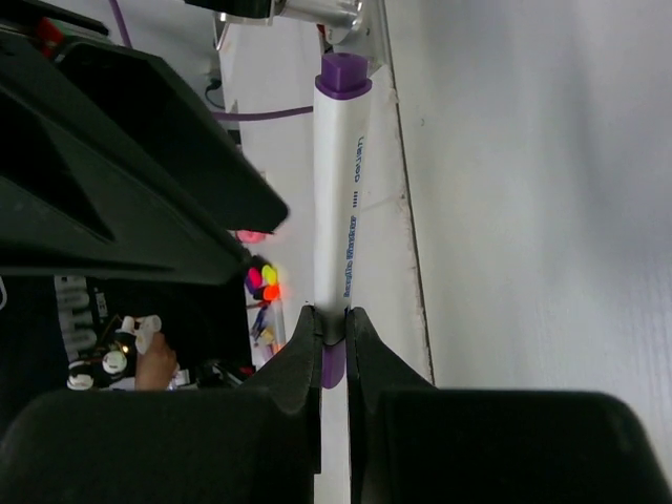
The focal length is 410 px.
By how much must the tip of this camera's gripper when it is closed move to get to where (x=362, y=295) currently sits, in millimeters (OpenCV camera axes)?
(24, 21, 309)

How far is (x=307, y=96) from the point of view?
546mm

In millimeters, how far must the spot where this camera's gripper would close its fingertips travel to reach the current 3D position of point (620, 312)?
171

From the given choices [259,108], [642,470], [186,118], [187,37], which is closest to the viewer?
[642,470]

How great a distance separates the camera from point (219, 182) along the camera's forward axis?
0.538 feet

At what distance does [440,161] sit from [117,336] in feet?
3.016

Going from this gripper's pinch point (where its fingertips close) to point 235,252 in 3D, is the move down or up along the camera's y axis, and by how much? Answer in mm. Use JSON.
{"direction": "up", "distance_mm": 23}

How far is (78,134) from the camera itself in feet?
0.326

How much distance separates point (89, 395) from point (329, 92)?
0.240 feet

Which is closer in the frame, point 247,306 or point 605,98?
point 605,98

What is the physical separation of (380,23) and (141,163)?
0.358m

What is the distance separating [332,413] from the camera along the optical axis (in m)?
0.549

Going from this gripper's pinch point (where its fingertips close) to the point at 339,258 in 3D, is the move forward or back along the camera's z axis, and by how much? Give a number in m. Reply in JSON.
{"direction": "back", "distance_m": 0.026}

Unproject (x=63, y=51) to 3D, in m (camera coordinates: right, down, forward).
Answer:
(-0.083, -0.061, 0.121)

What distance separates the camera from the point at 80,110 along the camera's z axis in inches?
3.87

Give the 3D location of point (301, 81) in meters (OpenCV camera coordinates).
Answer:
(-0.056, -0.238, 0.556)

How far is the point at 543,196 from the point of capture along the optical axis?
0.259 metres

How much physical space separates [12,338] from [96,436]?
107.4 centimetres

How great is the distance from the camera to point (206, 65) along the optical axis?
117.3 cm

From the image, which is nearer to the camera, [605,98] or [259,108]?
[605,98]

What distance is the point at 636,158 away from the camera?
0.210 meters

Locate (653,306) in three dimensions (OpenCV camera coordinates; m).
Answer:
(0.158, 0.025, 0.209)

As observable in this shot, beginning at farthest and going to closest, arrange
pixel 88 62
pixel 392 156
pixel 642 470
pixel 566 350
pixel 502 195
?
pixel 392 156, pixel 502 195, pixel 566 350, pixel 88 62, pixel 642 470

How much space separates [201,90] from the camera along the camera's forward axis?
1.267m

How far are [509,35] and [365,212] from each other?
0.214 metres

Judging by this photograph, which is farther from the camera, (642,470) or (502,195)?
(502,195)

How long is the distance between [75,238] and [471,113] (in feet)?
0.908
